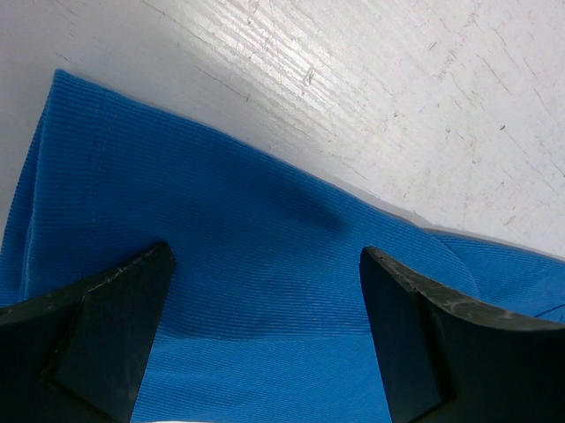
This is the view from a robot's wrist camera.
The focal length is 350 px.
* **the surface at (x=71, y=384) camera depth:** 0.08 metres.
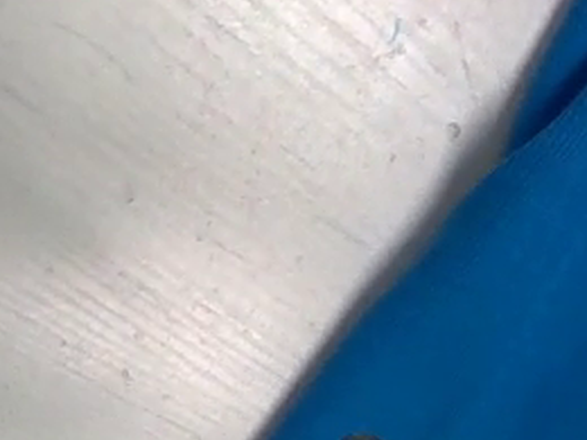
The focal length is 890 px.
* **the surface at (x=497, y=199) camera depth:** 0.23 metres.
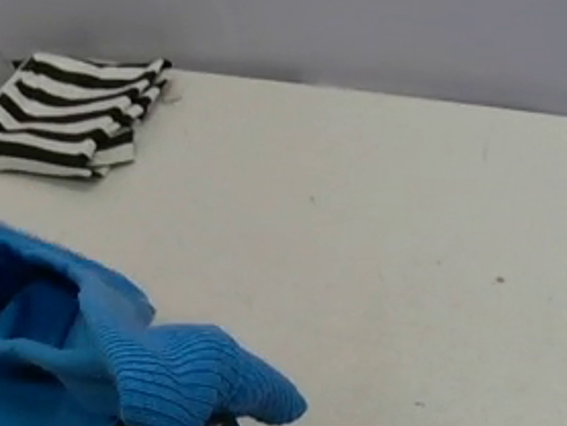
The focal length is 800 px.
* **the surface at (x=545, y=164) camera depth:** 0.79 metres.
